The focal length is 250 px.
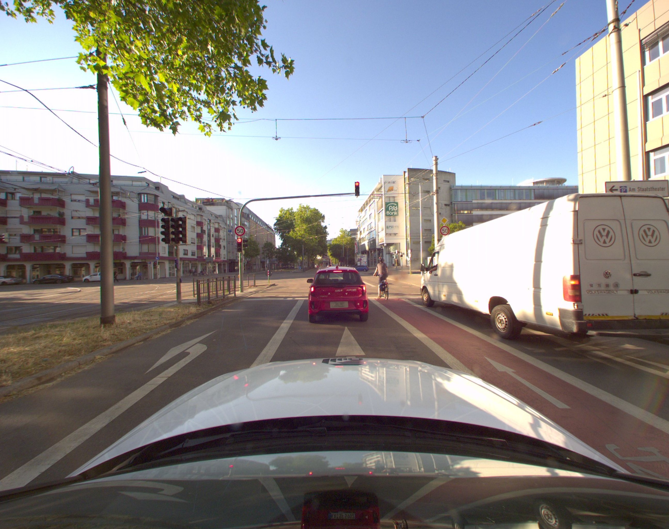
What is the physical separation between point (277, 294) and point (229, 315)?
528 cm

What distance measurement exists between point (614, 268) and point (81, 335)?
953 cm

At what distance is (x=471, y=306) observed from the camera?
20.7ft

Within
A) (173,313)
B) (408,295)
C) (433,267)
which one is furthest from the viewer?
(408,295)

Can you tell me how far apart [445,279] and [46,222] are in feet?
188

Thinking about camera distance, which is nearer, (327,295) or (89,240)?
(327,295)

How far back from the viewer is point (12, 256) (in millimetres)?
38663

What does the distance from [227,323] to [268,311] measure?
5.56ft

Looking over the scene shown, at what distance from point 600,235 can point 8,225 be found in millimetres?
65286

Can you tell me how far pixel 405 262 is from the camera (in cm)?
6817

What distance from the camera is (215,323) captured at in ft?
22.1

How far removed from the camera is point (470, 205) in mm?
65799

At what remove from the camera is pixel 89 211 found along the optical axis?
40913mm

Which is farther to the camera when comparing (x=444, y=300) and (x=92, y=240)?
(x=92, y=240)

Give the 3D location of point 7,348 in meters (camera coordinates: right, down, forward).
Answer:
(-5.76, 1.45, 4.34)

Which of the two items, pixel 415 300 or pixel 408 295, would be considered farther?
pixel 408 295

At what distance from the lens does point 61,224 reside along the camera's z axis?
39446mm

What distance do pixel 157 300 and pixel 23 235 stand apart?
4559 centimetres

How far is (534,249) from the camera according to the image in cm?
439

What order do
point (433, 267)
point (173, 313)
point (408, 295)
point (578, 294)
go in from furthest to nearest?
point (408, 295)
point (433, 267)
point (173, 313)
point (578, 294)

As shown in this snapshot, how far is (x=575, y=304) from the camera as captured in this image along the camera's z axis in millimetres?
3740

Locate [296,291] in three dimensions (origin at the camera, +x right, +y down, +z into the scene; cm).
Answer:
(-254, 164, 1476)

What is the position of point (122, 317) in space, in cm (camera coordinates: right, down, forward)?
(-572, 142, 662)
